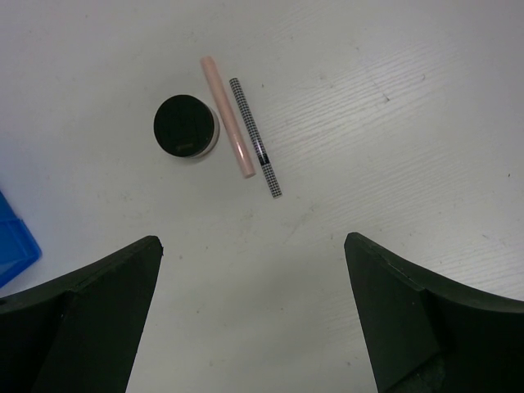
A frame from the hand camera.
the blue tray located at (12, 237) L/R: left
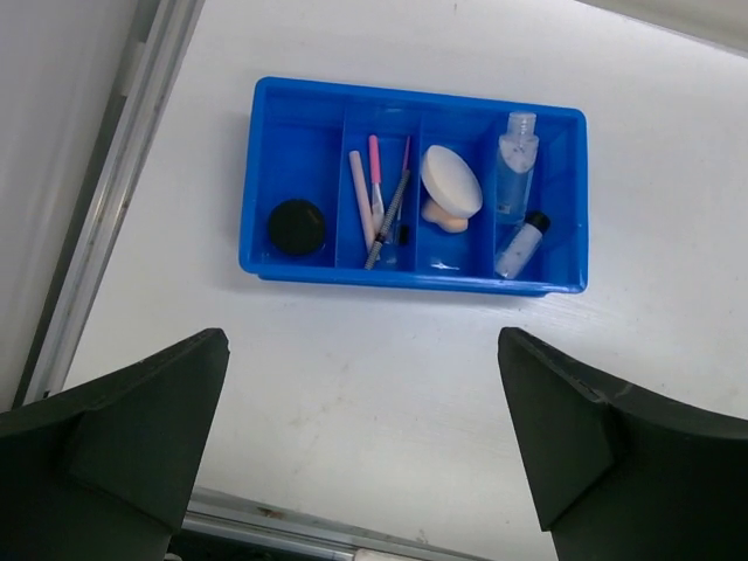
the blue tray located at (409, 279) L/R: right
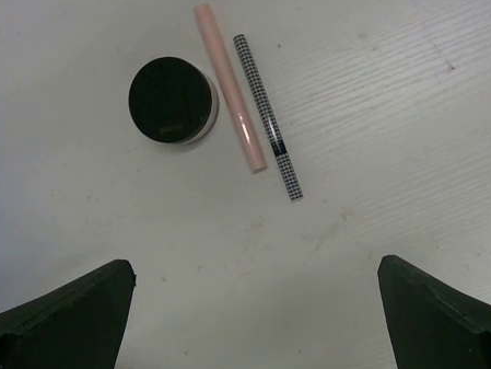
the black round jar located at (173, 102) L/R: left
